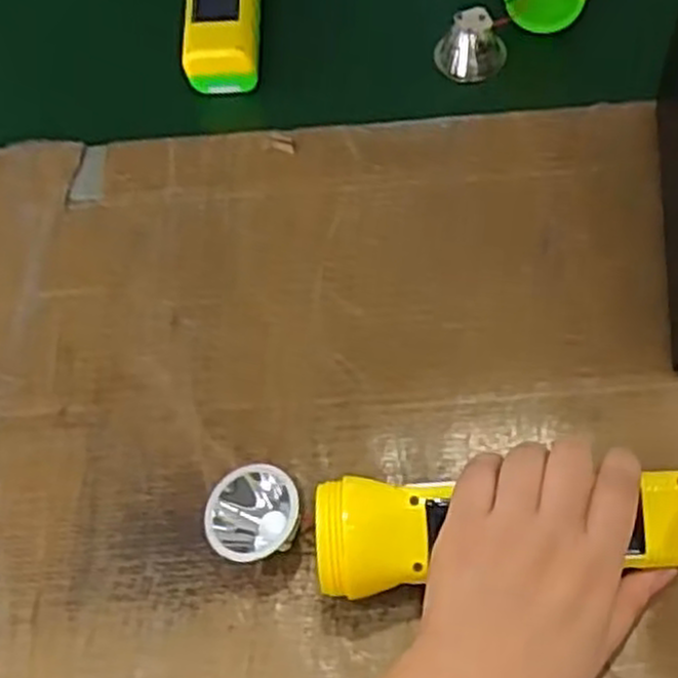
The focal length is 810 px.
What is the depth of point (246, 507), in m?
0.352
